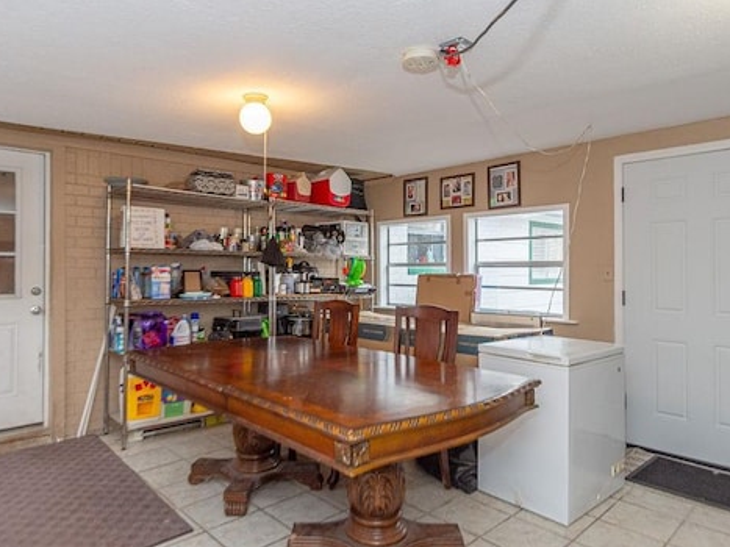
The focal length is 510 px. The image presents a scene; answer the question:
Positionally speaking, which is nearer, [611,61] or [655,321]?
[611,61]

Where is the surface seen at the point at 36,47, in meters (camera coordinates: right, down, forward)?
(-1.43, -0.99, 2.16)

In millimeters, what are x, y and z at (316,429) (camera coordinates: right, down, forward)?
(-151, 481, 1588)

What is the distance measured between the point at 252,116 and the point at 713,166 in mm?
2901

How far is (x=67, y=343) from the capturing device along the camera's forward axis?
3.78m

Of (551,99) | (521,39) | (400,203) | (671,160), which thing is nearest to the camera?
(521,39)

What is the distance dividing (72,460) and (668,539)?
11.2ft

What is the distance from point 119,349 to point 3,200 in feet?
4.39

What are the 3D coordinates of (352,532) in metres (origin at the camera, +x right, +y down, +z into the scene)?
(-0.05, 1.09, 2.18)

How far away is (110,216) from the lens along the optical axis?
3.90 m

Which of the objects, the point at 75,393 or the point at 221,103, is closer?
the point at 221,103

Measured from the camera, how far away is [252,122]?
2.73 metres

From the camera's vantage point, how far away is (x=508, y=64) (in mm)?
2351

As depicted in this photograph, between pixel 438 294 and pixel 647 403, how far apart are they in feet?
5.38

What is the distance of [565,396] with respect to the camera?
8.26ft

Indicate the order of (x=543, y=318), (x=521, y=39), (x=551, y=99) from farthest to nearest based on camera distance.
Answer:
(x=543, y=318), (x=551, y=99), (x=521, y=39)

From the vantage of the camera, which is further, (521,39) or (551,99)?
(551,99)

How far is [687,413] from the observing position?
338cm

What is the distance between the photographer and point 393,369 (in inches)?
93.0

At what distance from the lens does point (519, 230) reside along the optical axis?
435 cm

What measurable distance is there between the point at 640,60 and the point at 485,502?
7.70 ft

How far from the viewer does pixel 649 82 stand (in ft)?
8.47

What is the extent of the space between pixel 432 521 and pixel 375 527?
1.80 feet
